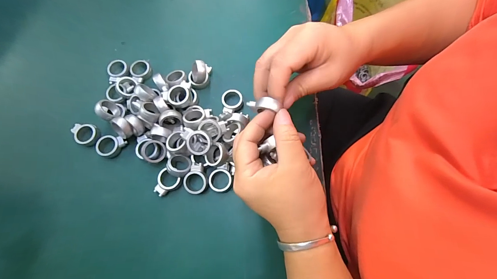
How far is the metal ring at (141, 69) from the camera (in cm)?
30.8
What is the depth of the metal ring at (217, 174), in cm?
26.4
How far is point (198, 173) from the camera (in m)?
0.255
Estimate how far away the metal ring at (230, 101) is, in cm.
29.1
